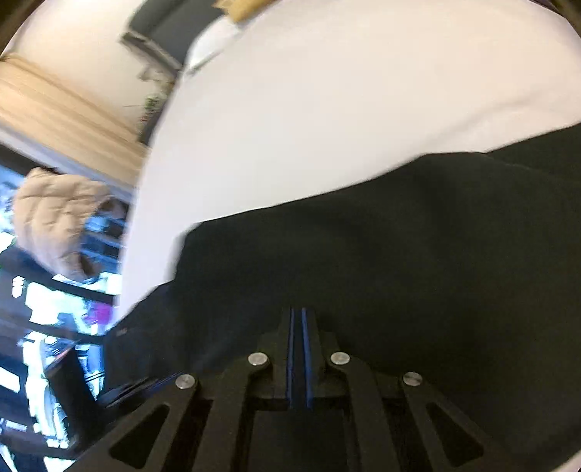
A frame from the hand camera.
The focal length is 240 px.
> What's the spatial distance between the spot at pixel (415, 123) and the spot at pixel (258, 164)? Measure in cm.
17.3 cm
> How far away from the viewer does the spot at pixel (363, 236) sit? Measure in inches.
6.1 in
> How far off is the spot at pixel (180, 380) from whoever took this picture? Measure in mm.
65 mm
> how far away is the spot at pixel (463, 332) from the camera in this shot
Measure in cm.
9.5 cm
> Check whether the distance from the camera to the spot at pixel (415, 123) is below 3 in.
no
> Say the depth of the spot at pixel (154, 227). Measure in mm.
386 mm
